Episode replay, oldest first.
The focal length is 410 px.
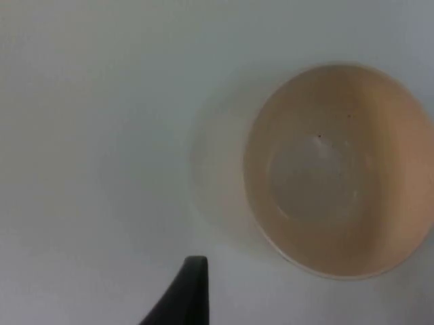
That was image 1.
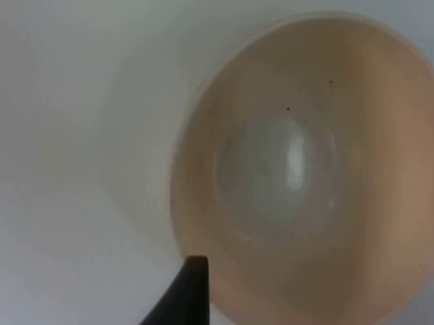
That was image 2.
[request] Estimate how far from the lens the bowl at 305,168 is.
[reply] The bowl at 305,168 sits about 25.9 cm away.
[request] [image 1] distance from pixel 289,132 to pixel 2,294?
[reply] 24.1 cm
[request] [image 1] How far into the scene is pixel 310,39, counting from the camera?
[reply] Roughly 35.6 cm from the viewpoint.
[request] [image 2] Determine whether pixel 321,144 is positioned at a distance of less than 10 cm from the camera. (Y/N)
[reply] N
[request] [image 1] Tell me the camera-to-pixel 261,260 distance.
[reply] Estimated at 32.4 cm.
